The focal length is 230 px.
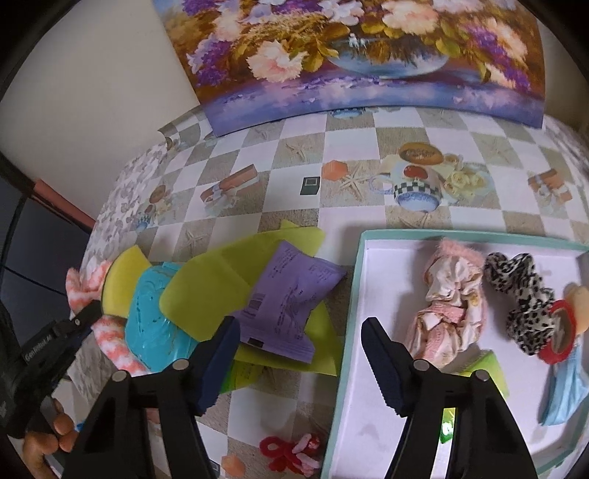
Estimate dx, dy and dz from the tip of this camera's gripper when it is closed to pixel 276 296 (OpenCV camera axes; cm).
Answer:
(-1.5, -1.3, 1.3)

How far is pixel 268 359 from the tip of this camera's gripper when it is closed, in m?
0.035

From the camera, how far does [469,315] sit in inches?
4.83

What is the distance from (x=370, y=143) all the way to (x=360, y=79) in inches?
4.30

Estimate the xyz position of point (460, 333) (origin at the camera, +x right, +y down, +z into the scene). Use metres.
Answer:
(0.113, 0.051, 0.122)

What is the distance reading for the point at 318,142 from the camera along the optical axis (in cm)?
26.2

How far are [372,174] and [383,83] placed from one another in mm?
156

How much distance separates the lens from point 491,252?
0.146m

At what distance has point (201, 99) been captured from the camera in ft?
0.947

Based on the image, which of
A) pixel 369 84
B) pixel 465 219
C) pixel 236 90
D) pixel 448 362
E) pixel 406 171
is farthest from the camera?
pixel 236 90

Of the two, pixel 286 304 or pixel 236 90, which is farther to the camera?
pixel 236 90

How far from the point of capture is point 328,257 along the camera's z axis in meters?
0.204

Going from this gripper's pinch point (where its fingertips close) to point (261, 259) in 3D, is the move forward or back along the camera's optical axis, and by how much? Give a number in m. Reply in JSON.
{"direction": "forward", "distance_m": 0.066}

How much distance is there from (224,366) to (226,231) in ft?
0.638

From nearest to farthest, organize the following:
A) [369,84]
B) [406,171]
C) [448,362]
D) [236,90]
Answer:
[448,362] → [406,171] → [369,84] → [236,90]

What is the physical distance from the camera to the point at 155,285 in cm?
14.6

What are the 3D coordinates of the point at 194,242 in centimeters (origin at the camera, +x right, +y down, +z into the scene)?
(-13.5, -2.2, 27.1)

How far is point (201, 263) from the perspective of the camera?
0.158 meters

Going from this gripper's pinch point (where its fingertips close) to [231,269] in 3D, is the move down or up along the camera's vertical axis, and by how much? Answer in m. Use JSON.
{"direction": "up", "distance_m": 0.028}

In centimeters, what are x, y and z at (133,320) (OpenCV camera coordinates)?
(-13.5, 5.0, 14.4)

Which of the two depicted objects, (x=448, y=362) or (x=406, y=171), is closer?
(x=448, y=362)

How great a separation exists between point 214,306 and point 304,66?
0.318m

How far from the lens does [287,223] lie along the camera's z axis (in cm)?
22.5

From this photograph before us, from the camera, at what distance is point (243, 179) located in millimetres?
280

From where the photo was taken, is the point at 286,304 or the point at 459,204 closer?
the point at 286,304

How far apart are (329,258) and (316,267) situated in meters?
0.033

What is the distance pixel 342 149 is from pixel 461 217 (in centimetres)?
15.6
